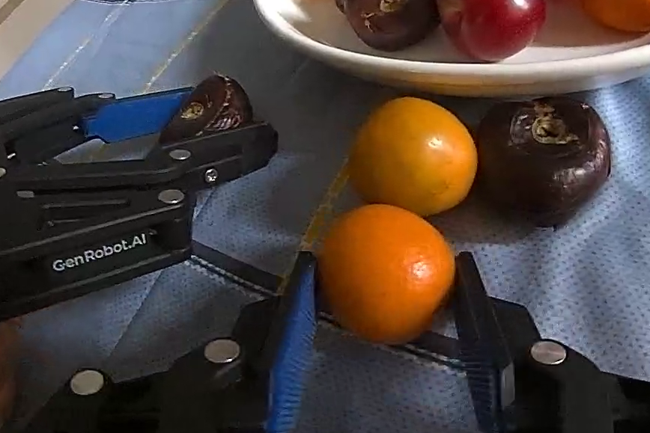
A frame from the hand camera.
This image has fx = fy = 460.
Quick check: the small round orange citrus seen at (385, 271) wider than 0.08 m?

No.

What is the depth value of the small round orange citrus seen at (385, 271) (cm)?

11 cm.

